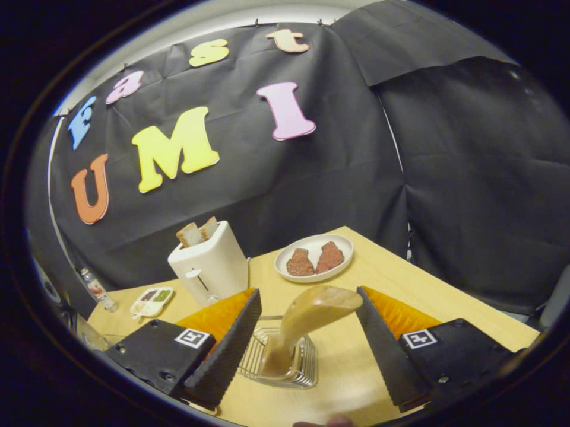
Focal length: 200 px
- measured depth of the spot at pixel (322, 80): 62.9 cm.
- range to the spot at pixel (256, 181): 66.3 cm.
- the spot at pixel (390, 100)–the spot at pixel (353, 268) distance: 80.3 cm.
